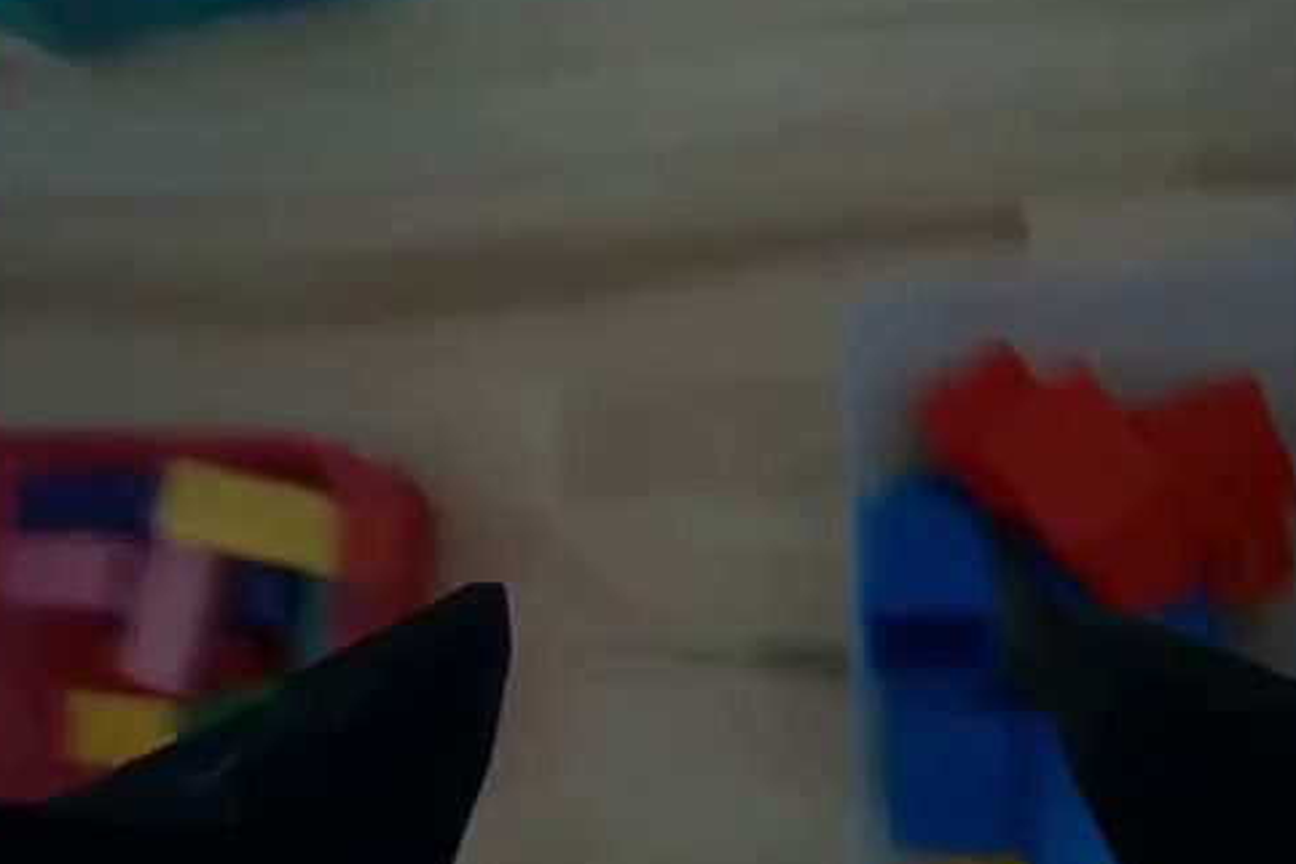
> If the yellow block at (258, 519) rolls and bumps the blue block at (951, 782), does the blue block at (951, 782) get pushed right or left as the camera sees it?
right
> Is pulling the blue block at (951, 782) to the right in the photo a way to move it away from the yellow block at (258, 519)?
yes
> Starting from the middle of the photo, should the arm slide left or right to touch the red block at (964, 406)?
right
